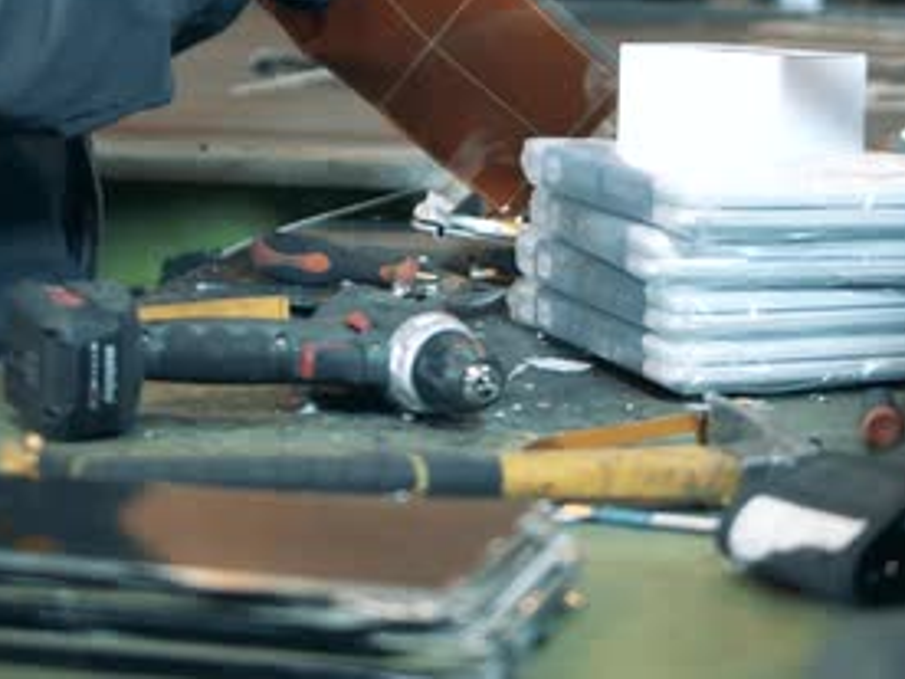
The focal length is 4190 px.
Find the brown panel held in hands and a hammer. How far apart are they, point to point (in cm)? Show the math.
Brown panel held in hands: pixel (454, 37), depth: about 217.7 cm
Hammer: pixel (473, 470), depth: about 164.6 cm
Difference across the image: about 18.3 cm
Depth difference = 217.7 - 164.6 = 53.1 cm
Total distance = sqrt(difference across the image^2 + depth difference^2) = sqrt(18.3^2 + 53.1^2) = 56.2 cm
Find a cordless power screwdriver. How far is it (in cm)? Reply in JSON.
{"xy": [116, 355], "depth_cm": 175.5}
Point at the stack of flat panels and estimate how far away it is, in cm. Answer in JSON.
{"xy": [768, 270], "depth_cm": 184.9}
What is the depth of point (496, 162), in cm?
223.2
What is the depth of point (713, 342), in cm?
185.4
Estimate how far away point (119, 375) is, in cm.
175.7
